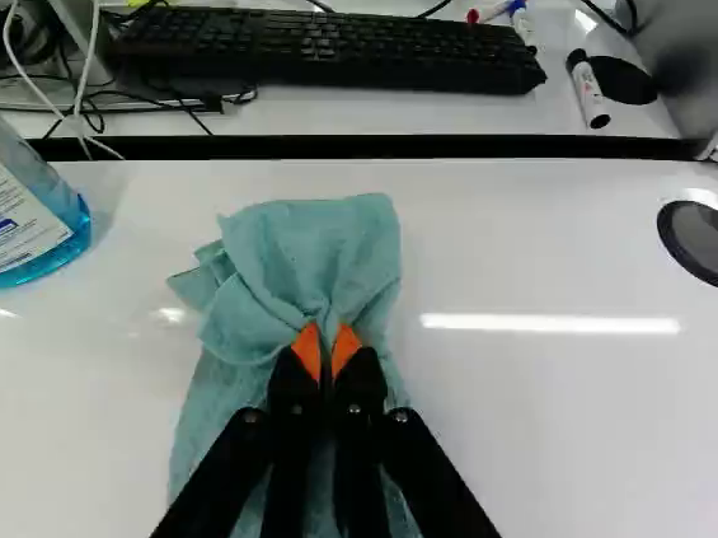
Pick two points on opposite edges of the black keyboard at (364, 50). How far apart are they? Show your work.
Actual size ≈ 43.4 cm
Edges: (118, 38), (535, 59)
Size in the image = √((535 − 118)² + (59 − 38)²) = 418 px
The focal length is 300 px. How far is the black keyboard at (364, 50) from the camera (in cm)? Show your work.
Distance from the camera = focal length × actual size ÷ size in the image = 300 × 43.4 ÷ 418 = 31.1 cm
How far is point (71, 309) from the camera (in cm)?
22.2
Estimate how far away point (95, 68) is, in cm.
29.7
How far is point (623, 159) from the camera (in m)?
0.289
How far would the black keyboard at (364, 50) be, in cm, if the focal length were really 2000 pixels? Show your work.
Distance from the camera = focal length × actual size ÷ size in the image = 2000 × 43.4 ÷ 418 = 207.7 cm
